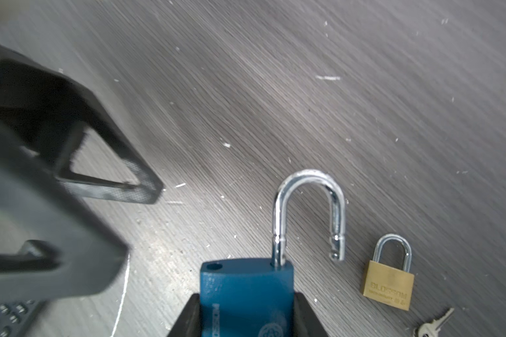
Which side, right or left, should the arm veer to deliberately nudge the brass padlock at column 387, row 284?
right
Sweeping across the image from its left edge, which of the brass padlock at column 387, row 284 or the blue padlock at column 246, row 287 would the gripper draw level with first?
the blue padlock
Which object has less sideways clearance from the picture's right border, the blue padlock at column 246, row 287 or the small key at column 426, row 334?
the small key
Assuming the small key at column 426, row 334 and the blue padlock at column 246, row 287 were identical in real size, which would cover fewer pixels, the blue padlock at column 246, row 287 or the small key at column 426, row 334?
the small key
